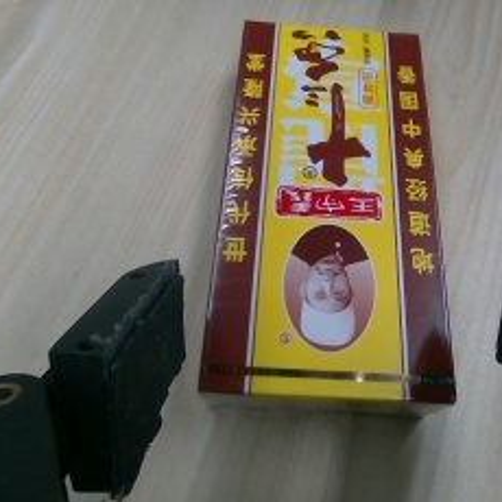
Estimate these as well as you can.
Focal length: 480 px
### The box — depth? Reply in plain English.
The distance between the lens and the box is 11.2 cm.

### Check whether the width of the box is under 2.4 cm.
no

